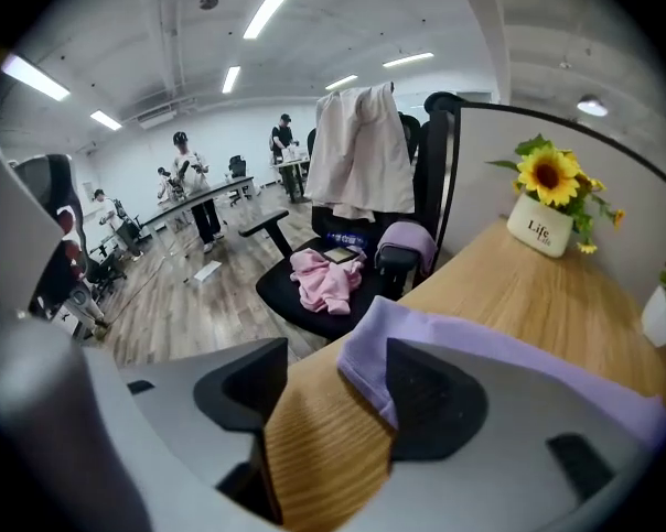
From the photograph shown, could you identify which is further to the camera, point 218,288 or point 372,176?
point 218,288

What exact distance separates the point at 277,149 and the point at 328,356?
423.7 cm

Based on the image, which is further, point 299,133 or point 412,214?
point 299,133

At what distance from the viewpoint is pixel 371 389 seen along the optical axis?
96 millimetres

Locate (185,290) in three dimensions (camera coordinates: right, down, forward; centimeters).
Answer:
(-159.7, 27.9, 145.9)

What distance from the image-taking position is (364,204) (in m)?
0.64

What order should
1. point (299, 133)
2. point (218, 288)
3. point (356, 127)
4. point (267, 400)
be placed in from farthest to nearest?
point (299, 133), point (218, 288), point (356, 127), point (267, 400)

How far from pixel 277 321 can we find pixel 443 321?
3.718 ft

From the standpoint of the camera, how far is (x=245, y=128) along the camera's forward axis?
3484 mm

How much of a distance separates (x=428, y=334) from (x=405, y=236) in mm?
306

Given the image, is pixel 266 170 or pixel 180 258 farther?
pixel 266 170

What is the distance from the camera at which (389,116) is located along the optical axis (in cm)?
44.9

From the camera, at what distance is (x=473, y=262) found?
0.18 m

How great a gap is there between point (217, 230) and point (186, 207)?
1.18 metres

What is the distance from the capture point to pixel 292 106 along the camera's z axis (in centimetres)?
387.2

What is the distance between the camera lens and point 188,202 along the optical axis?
1235 millimetres

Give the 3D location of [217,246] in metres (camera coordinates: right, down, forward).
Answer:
(-1.703, -0.281, 2.166)

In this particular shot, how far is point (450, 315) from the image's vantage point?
13.5 cm

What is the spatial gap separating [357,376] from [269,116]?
19.826 ft

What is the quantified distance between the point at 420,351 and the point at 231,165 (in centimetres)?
476.4

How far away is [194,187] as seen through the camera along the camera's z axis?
162.0 centimetres

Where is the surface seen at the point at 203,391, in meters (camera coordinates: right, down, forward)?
(-0.040, 0.039, 0.037)

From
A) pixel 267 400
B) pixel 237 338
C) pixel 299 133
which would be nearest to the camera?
pixel 267 400
